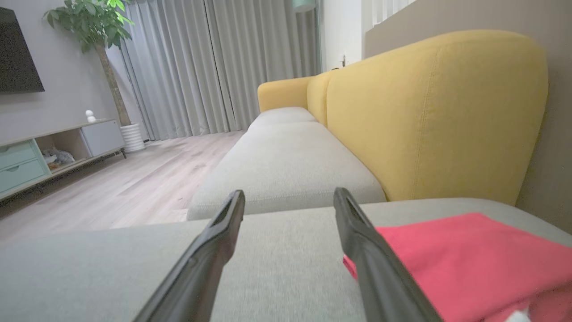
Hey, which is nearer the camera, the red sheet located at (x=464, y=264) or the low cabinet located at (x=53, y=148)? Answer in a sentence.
The red sheet is in front.
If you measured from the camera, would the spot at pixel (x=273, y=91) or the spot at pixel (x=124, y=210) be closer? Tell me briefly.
The spot at pixel (x=124, y=210).
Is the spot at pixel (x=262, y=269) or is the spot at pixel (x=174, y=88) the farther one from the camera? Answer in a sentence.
It's the spot at pixel (x=174, y=88).
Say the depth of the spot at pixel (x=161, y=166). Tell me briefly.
Close to 223 cm.
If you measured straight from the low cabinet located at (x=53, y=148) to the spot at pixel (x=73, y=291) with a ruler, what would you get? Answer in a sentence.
I get 271 cm.
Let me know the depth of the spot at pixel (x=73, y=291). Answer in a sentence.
That's 29 cm.
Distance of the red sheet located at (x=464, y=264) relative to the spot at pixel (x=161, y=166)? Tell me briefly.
249 cm or so.
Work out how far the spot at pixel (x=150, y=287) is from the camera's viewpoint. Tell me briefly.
28 cm, roughly.
